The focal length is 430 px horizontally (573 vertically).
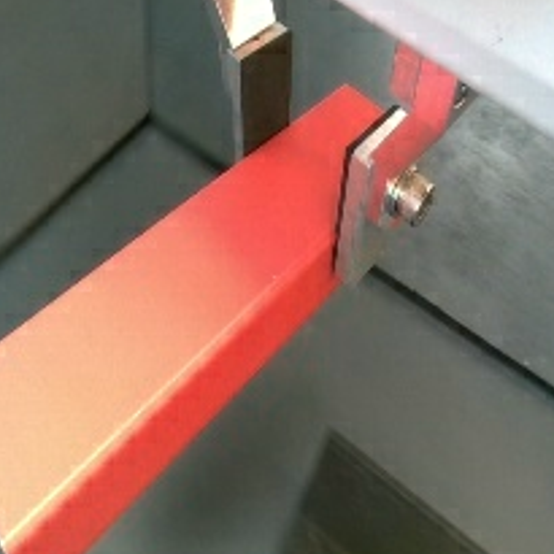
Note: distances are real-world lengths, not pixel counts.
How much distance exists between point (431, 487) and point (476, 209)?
0.148 metres

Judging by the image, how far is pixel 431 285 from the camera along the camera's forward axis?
30.9cm

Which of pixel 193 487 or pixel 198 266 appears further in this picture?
pixel 193 487

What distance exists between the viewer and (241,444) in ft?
0.846

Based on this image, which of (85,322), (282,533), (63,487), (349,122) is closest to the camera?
(63,487)

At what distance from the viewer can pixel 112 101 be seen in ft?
1.193

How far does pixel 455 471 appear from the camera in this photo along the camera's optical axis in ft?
0.853

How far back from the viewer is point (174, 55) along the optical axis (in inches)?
14.87

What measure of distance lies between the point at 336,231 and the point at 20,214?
269 millimetres

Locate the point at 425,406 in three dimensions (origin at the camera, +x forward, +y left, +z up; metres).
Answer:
(0.280, -0.099, -0.065)

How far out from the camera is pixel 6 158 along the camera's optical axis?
30.7 cm

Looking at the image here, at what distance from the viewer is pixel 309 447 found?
26.0cm

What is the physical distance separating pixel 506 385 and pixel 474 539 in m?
0.090

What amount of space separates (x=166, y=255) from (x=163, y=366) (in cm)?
3.2

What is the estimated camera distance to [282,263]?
13.8cm

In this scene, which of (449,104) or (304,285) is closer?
(449,104)

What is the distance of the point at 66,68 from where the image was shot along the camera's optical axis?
13.27 inches

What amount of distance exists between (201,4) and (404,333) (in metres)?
0.268

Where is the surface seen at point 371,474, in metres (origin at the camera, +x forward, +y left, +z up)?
(0.219, -0.050, -0.078)

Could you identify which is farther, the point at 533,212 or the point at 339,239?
the point at 533,212

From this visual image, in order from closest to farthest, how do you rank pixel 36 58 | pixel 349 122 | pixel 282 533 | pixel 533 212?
1. pixel 349 122
2. pixel 282 533
3. pixel 533 212
4. pixel 36 58

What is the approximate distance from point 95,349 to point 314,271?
71 mm

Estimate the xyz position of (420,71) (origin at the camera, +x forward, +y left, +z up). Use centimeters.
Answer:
(11.4, -3.8, 4.1)
